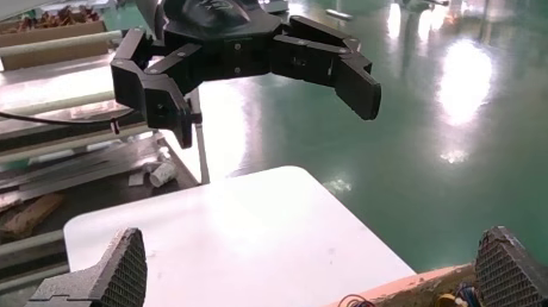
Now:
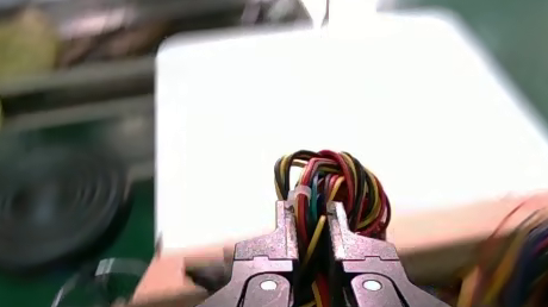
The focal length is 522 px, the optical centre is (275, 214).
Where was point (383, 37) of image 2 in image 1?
[253, 190]
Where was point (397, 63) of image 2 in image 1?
[267, 209]
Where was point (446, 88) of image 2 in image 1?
[308, 223]
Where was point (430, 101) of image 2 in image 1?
[298, 235]
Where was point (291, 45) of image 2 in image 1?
[180, 206]
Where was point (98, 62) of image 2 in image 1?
out of view
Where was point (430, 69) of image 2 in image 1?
[294, 210]
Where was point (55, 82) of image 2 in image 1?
out of view
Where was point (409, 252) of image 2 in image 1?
out of view
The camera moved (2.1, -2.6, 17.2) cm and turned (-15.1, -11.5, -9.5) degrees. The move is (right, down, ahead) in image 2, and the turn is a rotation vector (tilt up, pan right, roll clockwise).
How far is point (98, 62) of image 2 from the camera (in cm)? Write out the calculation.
Match in image 1: out of view, so can't triangulate
Depth by eye ≈ 147.2 cm
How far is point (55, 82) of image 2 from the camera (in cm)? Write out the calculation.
Match in image 1: out of view, so can't triangulate
Depth by eye ≈ 141.9 cm
